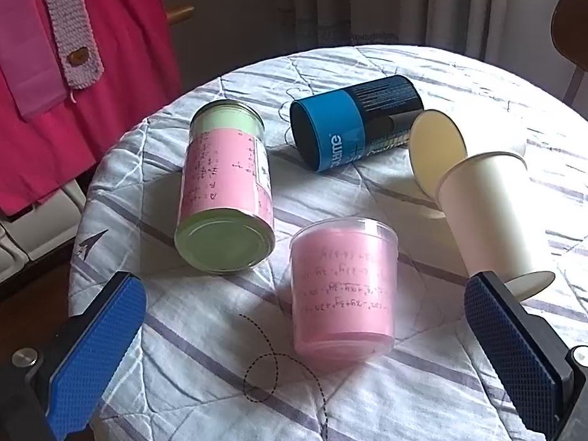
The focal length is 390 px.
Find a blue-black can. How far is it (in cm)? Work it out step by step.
Location: (355, 121)
Endpoints: (348, 86), (368, 155)
Span in the image = √((368 - 348)² + (155 - 86)²) = 72 px
True span ≈ 6.1 cm
Depth = focal length × true span / span in the image = 390 × 6.1 / 72 = 33.0 cm
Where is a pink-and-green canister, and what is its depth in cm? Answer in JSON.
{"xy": [227, 190], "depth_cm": 24.2}
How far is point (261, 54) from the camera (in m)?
1.553
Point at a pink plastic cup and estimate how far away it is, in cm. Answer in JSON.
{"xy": [346, 290], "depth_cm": 19.0}
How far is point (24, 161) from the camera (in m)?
0.864
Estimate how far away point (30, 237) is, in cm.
97.8
